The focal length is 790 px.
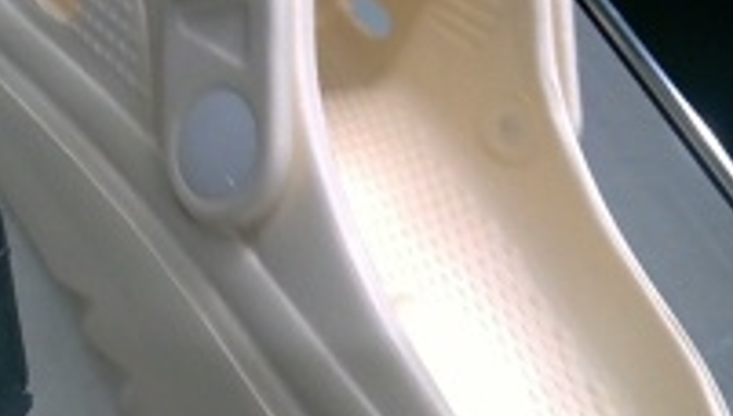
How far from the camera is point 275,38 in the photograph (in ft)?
0.382

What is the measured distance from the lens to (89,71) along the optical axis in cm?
14.1

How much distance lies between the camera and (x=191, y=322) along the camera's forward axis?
131mm

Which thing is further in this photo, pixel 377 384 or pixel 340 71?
pixel 340 71

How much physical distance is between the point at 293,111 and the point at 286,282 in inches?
1.02

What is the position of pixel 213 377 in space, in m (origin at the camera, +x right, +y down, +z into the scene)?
(-0.026, 0.028, 0.131)

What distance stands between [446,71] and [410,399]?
0.108 meters

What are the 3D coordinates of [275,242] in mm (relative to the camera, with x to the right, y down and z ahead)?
(-14, 5, 121)

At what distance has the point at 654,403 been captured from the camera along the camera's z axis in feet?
0.512

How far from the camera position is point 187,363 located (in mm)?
134

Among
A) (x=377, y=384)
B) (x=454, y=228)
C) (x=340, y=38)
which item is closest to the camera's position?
(x=377, y=384)

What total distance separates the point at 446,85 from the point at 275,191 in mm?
93

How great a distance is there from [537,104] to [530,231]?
29 mm

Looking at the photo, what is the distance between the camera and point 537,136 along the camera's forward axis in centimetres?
18.3

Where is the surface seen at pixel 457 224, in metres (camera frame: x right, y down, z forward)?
(0.022, 0.004, 0.191)

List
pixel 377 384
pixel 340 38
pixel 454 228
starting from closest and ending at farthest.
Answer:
1. pixel 377 384
2. pixel 454 228
3. pixel 340 38

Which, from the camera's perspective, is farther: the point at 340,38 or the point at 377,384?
the point at 340,38

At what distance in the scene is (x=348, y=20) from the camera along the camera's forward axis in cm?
21.3

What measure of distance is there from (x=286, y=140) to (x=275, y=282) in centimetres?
2.2

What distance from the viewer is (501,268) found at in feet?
0.605

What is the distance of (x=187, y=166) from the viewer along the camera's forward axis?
0.125 m
